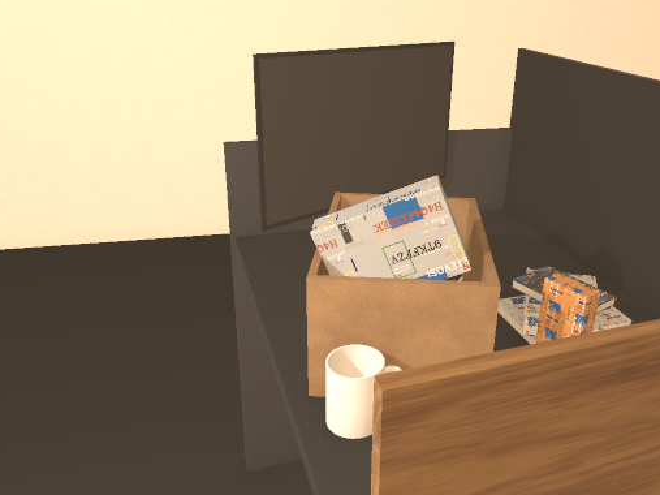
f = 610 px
Along the viewing direction, how far away is the monitor @ <348, 124> (m)? Return JSON. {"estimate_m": 1.418}
As seen in the photo, which lies farther from the camera: point <656, 271> or point <474, 343>? Return JSON. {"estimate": "point <656, 271>"}
Could you check if the box @ <395, 236> is closer to the camera than 0.59 metres? Return JSON. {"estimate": false}
Determine the distance from the box @ <395, 236> to the mug @ <352, 392>. [m] Return JSON. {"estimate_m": 0.258}
